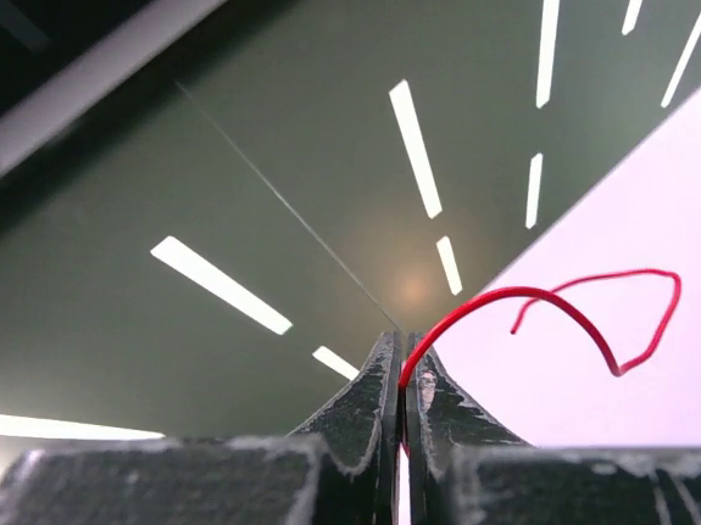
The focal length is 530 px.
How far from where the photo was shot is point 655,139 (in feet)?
2.552

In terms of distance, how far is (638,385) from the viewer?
66.4 centimetres

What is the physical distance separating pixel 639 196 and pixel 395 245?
1.907 ft

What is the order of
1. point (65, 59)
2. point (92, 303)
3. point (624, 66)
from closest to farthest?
point (624, 66) < point (65, 59) < point (92, 303)

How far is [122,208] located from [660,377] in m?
1.104

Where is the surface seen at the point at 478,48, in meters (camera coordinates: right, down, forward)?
(0.266, -0.444, 1.076)

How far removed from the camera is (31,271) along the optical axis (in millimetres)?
1268

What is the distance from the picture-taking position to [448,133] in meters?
1.137

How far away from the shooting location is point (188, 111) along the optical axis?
47.40 inches

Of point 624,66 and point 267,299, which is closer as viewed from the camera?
point 624,66

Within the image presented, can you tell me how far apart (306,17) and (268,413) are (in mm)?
971

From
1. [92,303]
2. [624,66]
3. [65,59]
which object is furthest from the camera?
[92,303]

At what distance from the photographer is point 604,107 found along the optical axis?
107.7 cm

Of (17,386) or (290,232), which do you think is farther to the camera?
(17,386)

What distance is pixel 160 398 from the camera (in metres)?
1.357

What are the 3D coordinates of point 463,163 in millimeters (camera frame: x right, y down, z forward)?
(253, -219, 1155)

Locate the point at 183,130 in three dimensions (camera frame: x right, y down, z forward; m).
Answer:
(-0.358, -0.285, 1.199)

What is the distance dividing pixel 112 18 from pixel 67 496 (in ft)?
4.315

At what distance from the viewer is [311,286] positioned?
1255mm

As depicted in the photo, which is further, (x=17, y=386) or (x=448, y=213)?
(x=17, y=386)

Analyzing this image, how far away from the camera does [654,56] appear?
1.018m

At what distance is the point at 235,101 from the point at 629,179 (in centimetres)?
81.9

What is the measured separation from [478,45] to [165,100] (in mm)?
690
